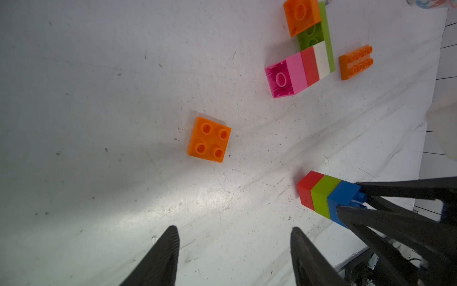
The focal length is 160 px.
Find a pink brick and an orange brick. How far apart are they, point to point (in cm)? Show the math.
Pink brick: pixel (286, 76), depth ≈ 15.4 cm
Orange brick: pixel (208, 142), depth ≈ 13.8 cm
Gap in the image plane ≈ 9.3 cm
Depth gap = 15.4 - 13.8 = 1.6 cm
Total distance = sqrt(gap in the image plane^2 + depth gap^2) = sqrt(9.3^2 + 1.6^2) = 9.4 cm
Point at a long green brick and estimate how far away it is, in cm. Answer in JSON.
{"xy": [327, 184], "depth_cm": 18.3}
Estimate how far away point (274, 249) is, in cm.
20.7
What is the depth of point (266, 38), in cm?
16.5
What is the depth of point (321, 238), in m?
0.257
